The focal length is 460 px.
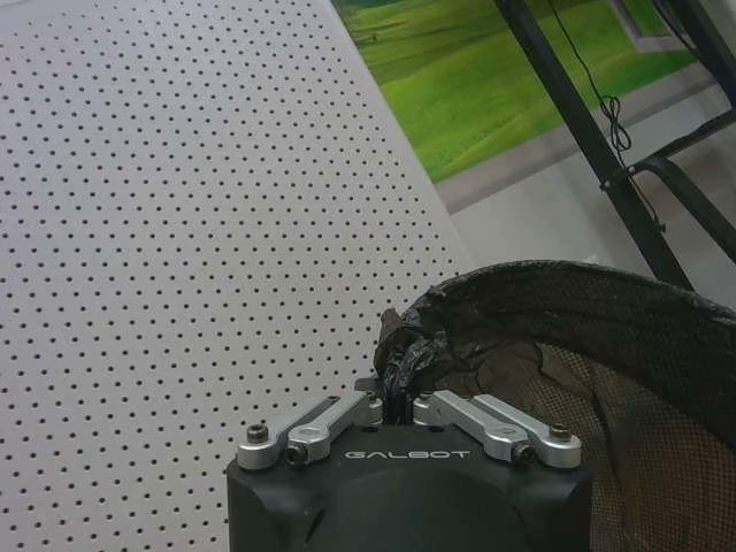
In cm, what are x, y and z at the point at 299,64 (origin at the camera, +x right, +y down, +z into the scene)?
(-7.9, -24.6, 50.1)

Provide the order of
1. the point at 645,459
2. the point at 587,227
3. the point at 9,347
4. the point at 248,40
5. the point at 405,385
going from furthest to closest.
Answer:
the point at 587,227 → the point at 248,40 → the point at 9,347 → the point at 645,459 → the point at 405,385

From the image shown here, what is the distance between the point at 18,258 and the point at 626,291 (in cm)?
50.1

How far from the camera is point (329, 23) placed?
0.521 metres

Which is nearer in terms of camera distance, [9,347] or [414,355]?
[414,355]

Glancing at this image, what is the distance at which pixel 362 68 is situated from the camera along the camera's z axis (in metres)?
0.526

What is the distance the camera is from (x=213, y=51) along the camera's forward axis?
0.483m

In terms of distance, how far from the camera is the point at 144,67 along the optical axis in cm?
46.6

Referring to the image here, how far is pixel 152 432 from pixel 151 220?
0.656 ft

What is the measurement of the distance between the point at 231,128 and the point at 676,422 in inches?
18.11

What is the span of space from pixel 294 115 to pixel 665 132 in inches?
48.31

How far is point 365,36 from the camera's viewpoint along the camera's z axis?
110.5 centimetres

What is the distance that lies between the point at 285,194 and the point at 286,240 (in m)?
0.050

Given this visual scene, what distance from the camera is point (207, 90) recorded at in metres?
0.474

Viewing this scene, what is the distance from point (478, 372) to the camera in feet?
0.936

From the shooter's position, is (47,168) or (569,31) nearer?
(47,168)

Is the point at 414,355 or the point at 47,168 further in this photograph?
the point at 47,168

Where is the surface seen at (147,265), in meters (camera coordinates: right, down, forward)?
(-0.214, -0.019, 0.433)

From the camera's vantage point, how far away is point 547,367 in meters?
0.299

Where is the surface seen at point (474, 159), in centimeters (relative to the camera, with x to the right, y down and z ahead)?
(26.1, -31.4, 112.8)

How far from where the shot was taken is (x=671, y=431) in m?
0.276

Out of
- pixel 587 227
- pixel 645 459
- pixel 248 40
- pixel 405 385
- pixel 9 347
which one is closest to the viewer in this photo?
pixel 405 385

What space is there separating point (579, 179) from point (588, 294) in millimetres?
1016
